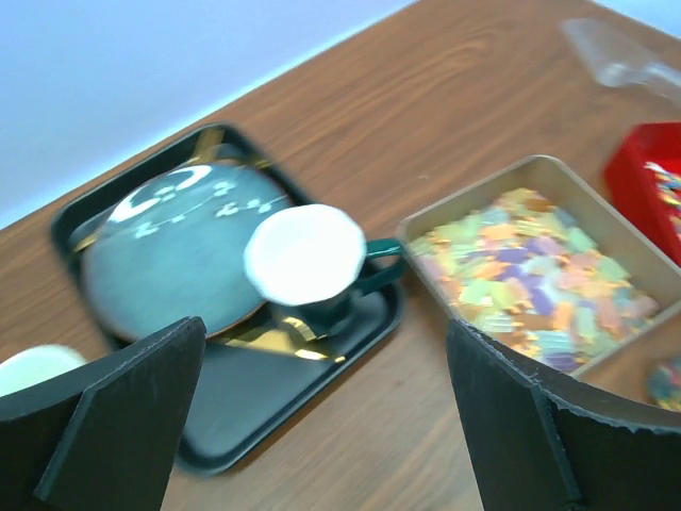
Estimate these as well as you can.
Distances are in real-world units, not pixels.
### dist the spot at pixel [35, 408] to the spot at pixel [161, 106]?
~0.515 m

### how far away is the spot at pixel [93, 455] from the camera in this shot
The camera is 0.081 m from the spot at pixel [93, 455].

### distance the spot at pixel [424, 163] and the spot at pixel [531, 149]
Straight line: 0.130 m.

